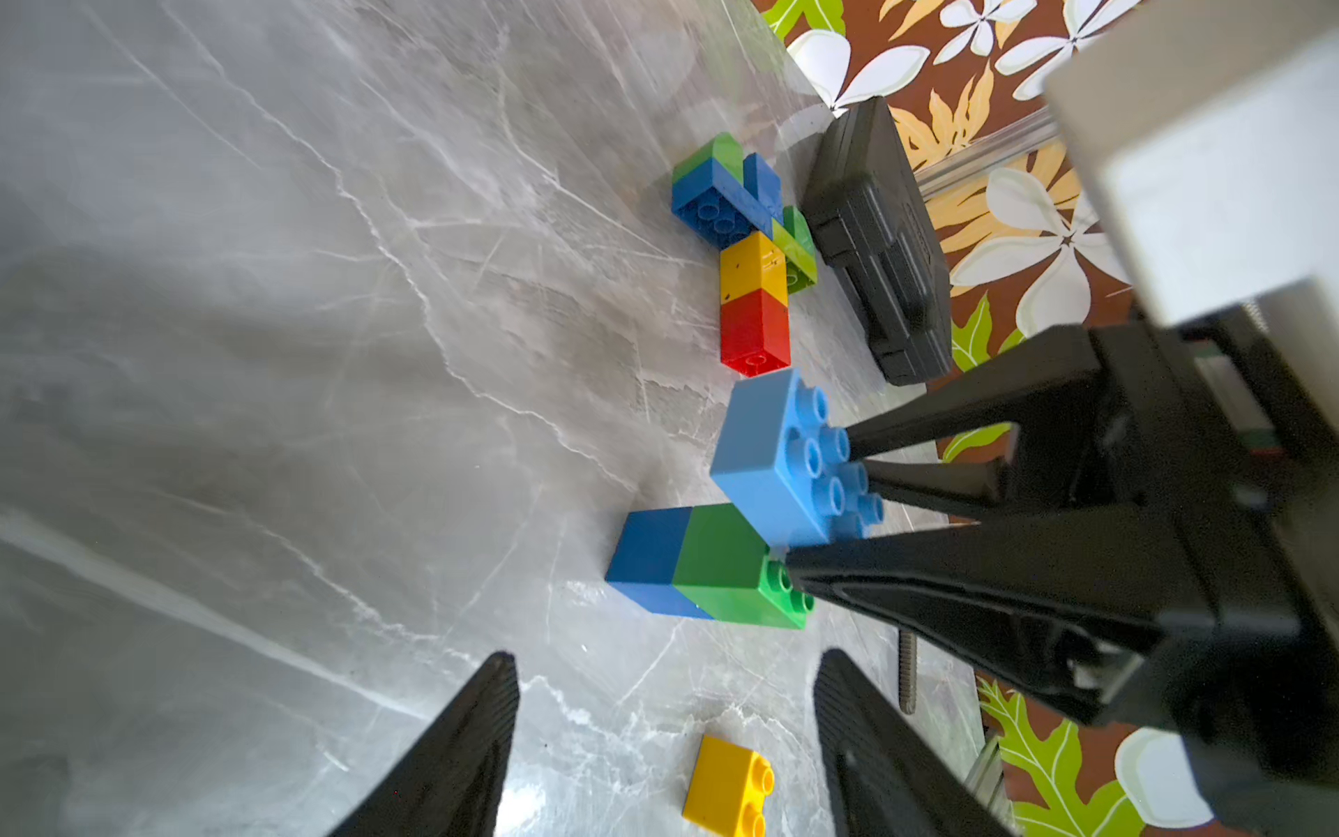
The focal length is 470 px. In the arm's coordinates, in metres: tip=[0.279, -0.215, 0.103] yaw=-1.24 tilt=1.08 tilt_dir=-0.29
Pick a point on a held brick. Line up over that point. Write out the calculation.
Held brick: pixel (778, 464)
Going straight down, the gripper lands at: (461, 646)
Offset right in the picture ≈ 0.020 m
Offset up in the picture ≈ 0.042 m
Picture right, in the arm's axes = (cos(yaw), sin(yaw)) = (cos(-1.24), sin(-1.24)) = (0.325, -0.946)
Picture up, in the arm's axes = (-sin(yaw), cos(yaw)) = (0.946, 0.325)
Move = offset right * picture right + offset up * picture up = 0.020 * (0.325, -0.946) + 0.042 * (0.946, 0.325) = (0.046, -0.005) m
Target = tip + move = (0.279, -0.215) + (0.046, -0.005) = (0.325, -0.220) m
Length of the move = sqrt(0.046^2 + (-0.005)^2) = 0.046 m
Lined up to begin with (within 0.02 m)? 0.046 >= 0.02, so no
